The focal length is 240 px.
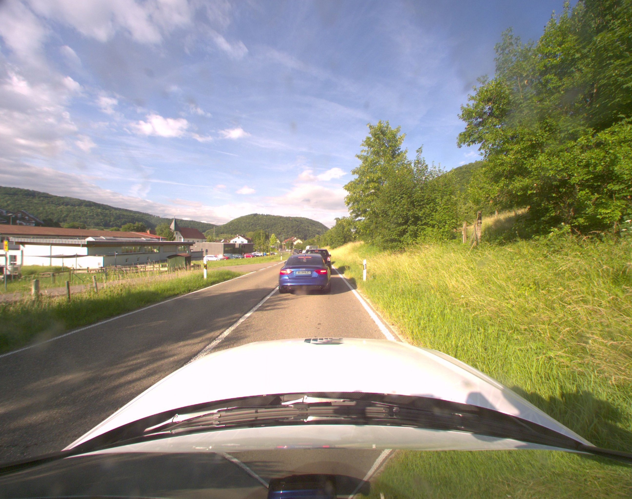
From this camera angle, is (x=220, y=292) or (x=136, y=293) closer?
(x=136, y=293)

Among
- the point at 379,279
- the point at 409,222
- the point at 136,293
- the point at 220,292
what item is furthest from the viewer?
the point at 409,222

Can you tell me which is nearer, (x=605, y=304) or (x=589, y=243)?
(x=605, y=304)

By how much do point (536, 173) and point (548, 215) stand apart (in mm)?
2200

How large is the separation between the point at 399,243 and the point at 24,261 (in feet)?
216

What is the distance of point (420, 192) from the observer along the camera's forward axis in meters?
17.4

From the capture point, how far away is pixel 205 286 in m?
9.86

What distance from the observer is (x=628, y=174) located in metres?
5.43

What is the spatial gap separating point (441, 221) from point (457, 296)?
12402 mm

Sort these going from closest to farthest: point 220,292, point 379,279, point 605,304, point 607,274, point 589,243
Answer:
point 605,304, point 607,274, point 589,243, point 220,292, point 379,279

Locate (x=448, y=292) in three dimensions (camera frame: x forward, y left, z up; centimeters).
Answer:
(604, -328, -113)

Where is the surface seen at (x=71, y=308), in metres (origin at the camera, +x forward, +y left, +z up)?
(5.18, 5.46, -1.31)

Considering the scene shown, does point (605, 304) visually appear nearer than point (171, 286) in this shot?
Yes

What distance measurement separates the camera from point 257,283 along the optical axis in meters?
10.8

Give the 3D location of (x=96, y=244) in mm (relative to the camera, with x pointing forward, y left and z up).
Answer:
(43386, 41126, 688)

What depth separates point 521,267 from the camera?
6.15 m

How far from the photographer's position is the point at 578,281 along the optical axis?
15.3 feet

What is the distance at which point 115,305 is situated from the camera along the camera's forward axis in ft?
19.5

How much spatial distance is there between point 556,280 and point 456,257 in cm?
437

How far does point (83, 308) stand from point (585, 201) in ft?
42.8

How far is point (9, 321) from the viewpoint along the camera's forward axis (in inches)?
173

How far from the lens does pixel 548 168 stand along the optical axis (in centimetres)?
557

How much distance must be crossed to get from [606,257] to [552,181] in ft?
10.8
